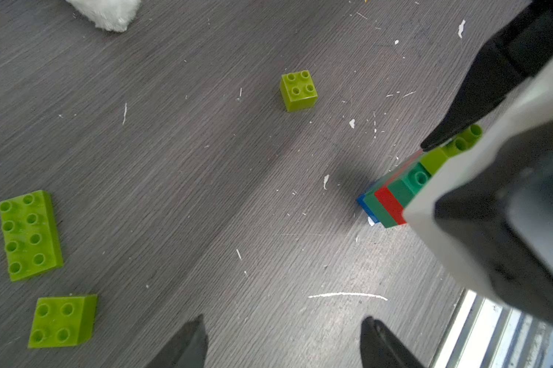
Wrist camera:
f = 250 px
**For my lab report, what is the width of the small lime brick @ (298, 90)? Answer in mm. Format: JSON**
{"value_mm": 35}

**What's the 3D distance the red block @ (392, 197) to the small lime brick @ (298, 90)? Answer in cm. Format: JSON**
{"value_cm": 14.1}

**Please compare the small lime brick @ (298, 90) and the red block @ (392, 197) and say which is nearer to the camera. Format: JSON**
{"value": "red block"}

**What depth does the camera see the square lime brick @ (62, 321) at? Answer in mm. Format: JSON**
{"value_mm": 180}

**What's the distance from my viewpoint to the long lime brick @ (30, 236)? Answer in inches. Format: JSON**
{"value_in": 7.7}

